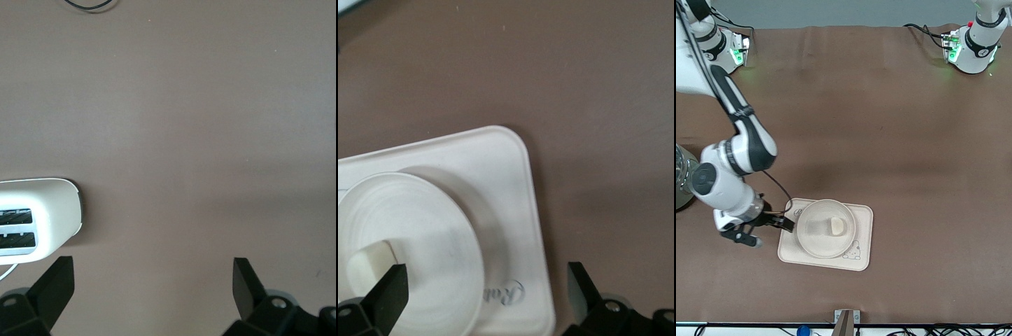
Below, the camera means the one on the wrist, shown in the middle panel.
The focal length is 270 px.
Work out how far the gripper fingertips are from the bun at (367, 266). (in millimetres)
about 221 mm
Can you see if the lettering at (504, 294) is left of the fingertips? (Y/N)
N
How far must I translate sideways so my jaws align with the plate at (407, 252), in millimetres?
left by 101 mm
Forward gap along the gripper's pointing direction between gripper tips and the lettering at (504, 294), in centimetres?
about 10.6 cm
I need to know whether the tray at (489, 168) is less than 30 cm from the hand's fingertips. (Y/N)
Y
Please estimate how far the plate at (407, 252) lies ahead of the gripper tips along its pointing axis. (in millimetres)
about 141 mm
